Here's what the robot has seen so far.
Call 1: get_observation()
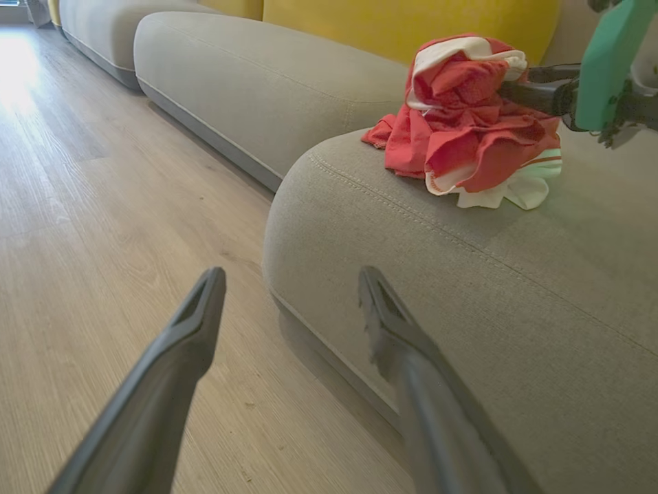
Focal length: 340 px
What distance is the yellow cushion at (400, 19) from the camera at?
around 108.6 cm
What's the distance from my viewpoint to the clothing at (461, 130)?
around 30.9 cm
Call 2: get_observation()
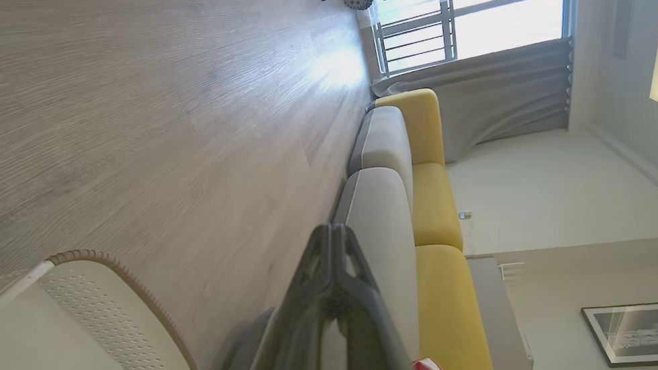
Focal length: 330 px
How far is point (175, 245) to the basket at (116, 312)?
around 26.3 cm
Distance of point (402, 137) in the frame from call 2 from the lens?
around 246.1 cm
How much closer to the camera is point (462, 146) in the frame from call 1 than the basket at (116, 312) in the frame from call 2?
10.1 cm
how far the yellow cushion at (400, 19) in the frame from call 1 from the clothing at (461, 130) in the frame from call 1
around 101.4 cm
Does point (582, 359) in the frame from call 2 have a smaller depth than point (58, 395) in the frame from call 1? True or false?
false
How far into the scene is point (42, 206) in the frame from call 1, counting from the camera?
around 74.2 cm
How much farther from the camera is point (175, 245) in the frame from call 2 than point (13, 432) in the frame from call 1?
27.2 cm
